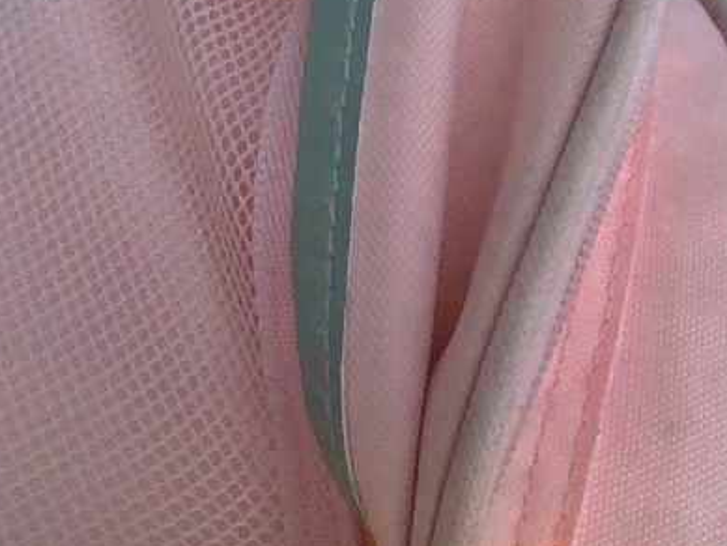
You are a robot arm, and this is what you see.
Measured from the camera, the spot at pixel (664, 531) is 8.9 cm away.
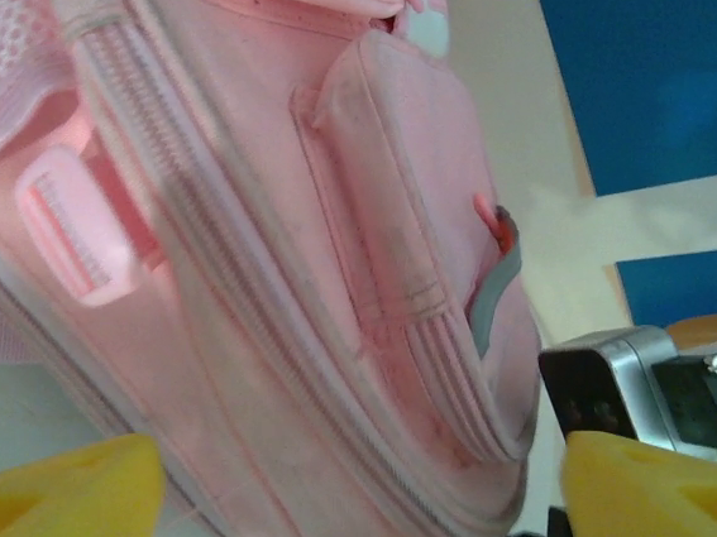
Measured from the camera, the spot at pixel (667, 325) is 72.6 cm away.
